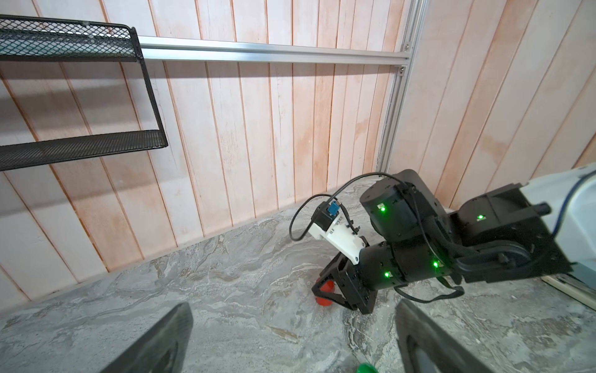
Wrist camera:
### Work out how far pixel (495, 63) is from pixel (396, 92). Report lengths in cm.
23.4 cm.

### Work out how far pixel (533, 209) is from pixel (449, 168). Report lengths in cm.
52.6 cm.

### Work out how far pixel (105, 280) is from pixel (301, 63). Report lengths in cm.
60.0 cm.

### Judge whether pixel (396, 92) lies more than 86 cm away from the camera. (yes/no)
No.

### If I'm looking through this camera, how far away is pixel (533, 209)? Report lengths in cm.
18.1 cm.

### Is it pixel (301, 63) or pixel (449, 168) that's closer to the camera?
Pixel (301, 63).

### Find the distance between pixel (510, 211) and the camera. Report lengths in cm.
19.5 cm.

